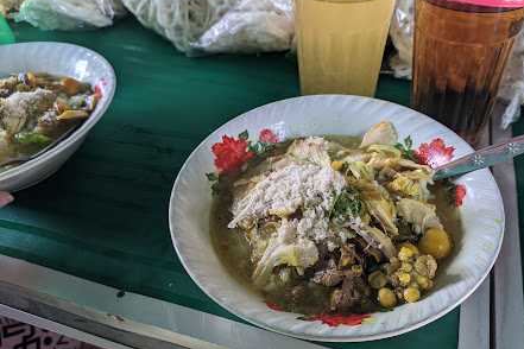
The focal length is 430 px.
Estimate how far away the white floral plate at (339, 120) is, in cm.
26.8
